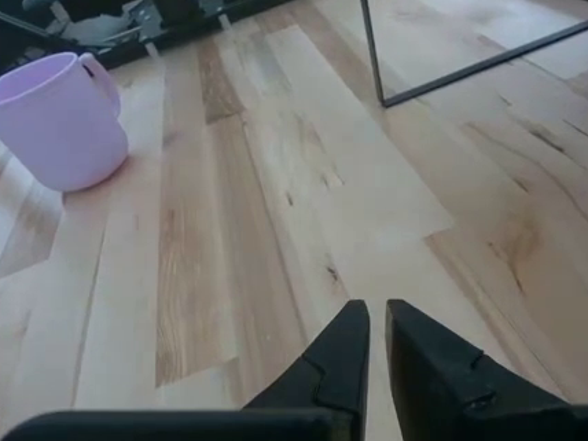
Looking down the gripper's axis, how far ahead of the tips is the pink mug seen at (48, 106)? 24.8 cm
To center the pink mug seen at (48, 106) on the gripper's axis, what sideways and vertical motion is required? left 22.4 cm, up 3.2 cm
